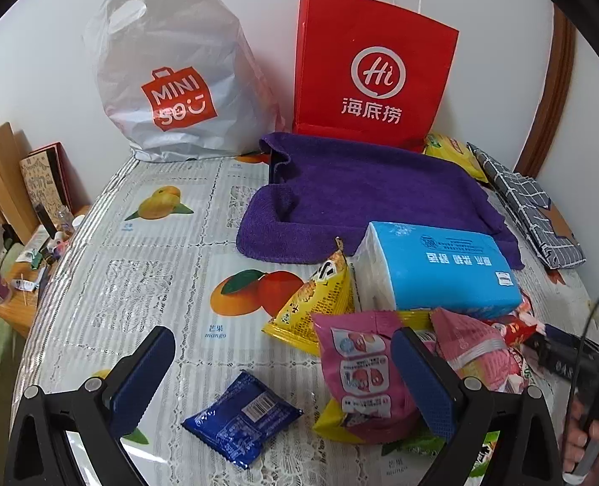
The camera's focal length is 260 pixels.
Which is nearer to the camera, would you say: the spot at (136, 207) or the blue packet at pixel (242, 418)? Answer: The nearer one is the blue packet at pixel (242, 418).
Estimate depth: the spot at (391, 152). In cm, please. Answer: That's 38.1cm.
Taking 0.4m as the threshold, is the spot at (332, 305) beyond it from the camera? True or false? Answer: False
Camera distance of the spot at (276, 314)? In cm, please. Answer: Estimated at 20.4cm.
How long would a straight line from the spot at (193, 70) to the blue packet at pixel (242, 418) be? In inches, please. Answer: ~14.0in
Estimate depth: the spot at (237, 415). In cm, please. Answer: Around 13.0cm.
